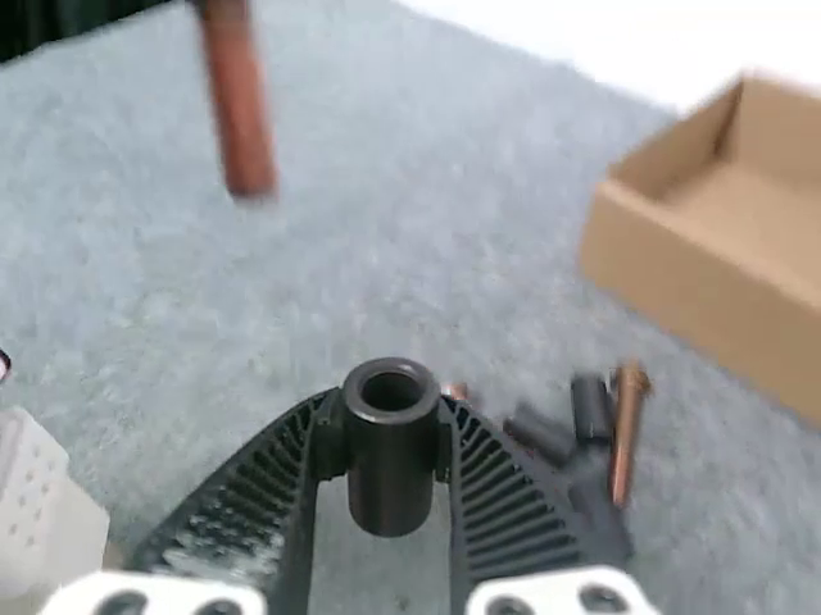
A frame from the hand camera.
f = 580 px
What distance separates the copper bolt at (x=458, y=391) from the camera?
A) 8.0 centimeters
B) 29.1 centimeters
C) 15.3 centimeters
B) 29.1 centimeters
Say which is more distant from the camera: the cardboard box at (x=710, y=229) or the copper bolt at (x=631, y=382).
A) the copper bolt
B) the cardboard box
B) the cardboard box
